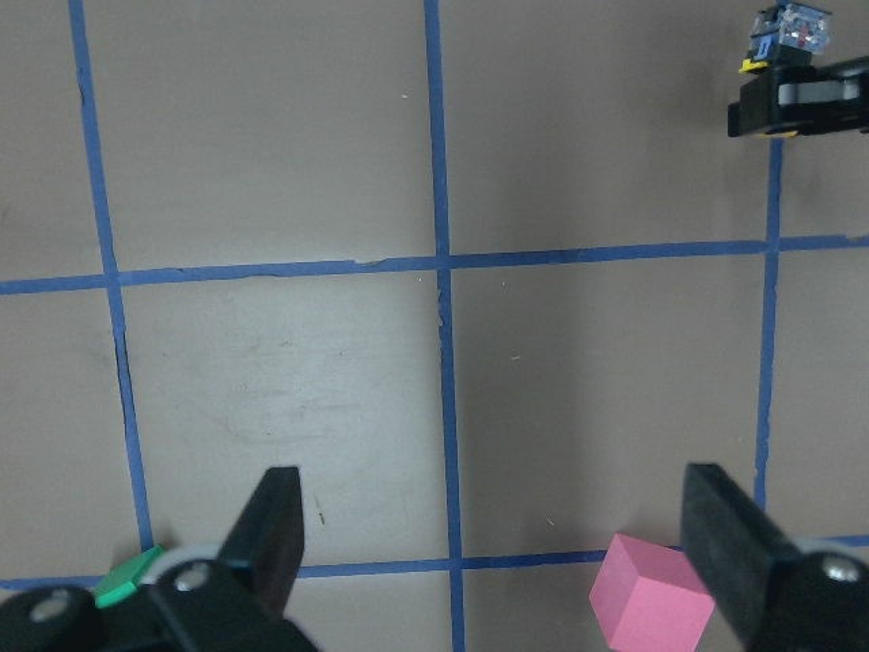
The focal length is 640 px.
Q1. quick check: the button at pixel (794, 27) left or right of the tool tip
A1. right

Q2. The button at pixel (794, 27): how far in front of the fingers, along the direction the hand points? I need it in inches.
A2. 8.9 inches

